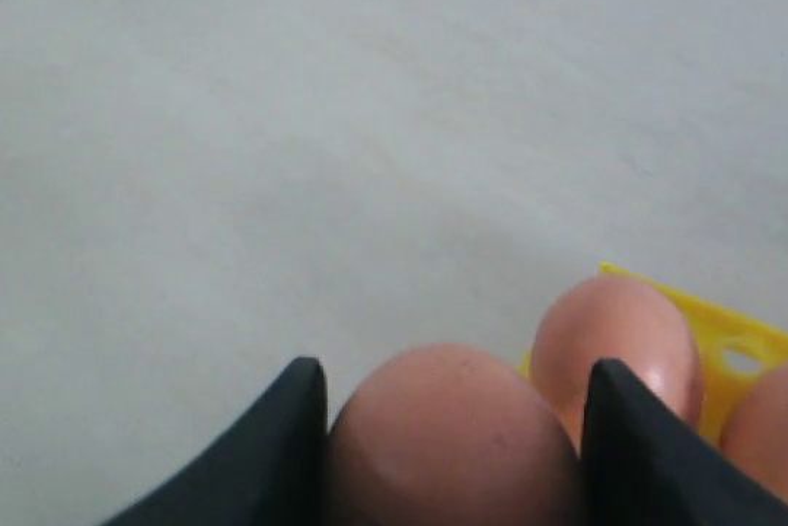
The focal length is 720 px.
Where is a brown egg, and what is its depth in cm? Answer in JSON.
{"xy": [455, 500], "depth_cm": 9.1}
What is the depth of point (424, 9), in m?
0.45
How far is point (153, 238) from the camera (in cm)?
29.6
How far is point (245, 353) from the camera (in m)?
0.25
